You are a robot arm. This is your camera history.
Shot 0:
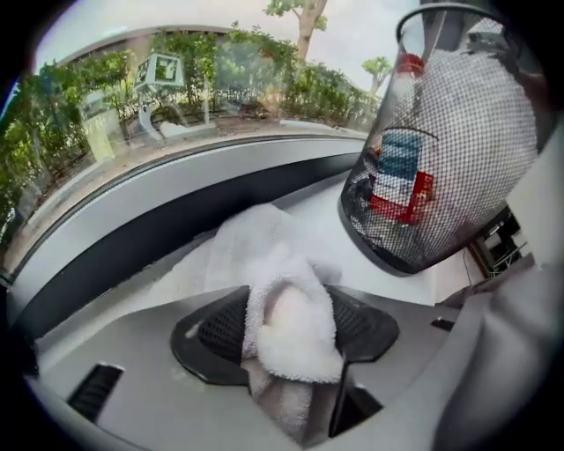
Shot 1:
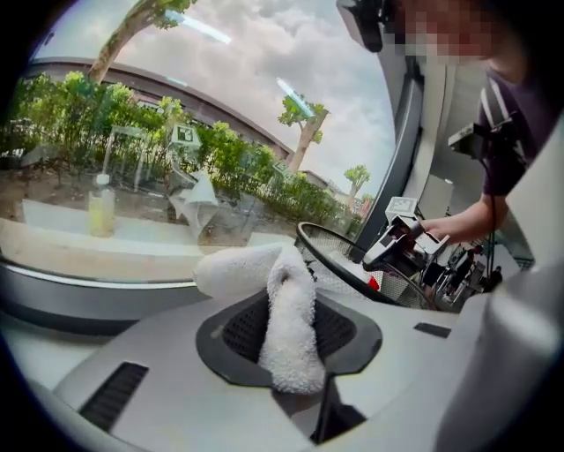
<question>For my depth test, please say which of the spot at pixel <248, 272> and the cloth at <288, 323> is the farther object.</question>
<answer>the spot at pixel <248, 272></answer>
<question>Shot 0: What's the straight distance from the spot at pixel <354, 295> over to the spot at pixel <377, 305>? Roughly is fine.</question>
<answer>0.02m</answer>
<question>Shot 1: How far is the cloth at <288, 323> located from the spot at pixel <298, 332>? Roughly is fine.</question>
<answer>0.01m</answer>
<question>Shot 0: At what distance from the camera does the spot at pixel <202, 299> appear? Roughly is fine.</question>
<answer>0.07m</answer>
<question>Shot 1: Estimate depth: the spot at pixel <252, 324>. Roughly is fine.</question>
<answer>0.08m</answer>
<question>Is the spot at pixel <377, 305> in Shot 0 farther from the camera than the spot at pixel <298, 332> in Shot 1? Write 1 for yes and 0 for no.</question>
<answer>0</answer>
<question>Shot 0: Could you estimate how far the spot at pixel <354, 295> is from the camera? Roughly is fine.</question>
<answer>0.07m</answer>
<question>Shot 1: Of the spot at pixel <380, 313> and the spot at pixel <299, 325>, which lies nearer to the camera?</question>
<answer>the spot at pixel <380, 313></answer>
